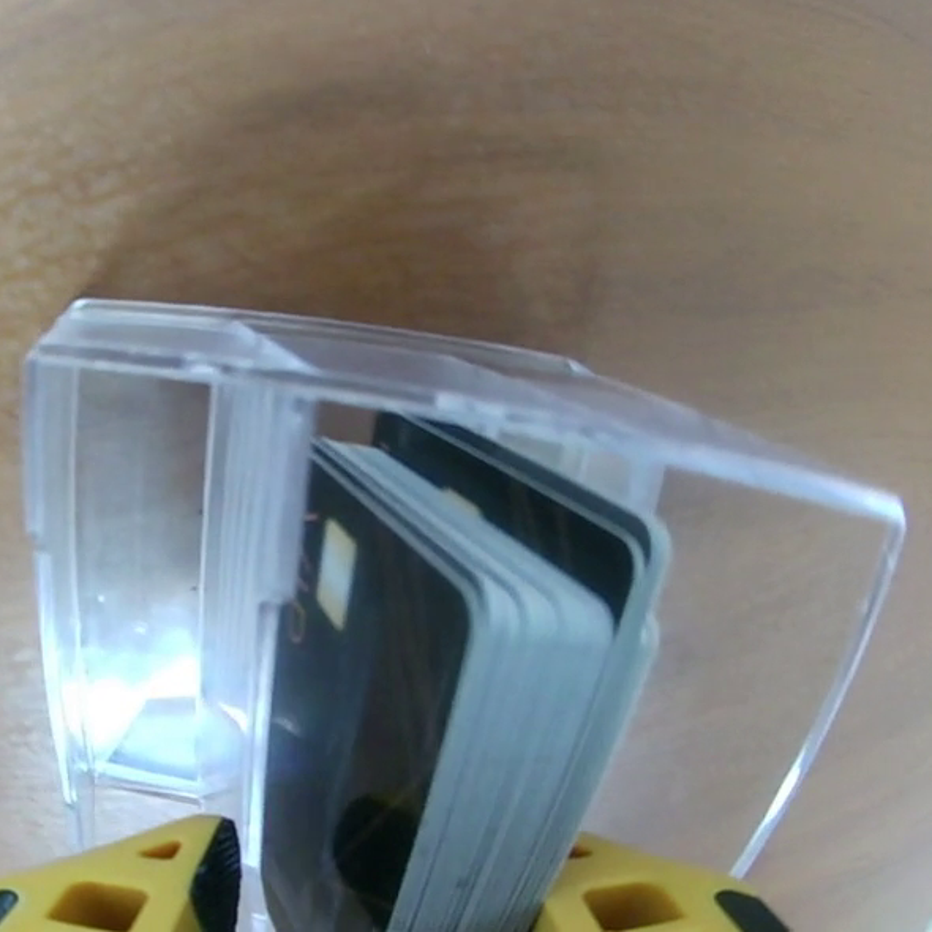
Is it an upward or downward move in the gripper's image to point at the dark vip card near x=373, y=629?
=> up
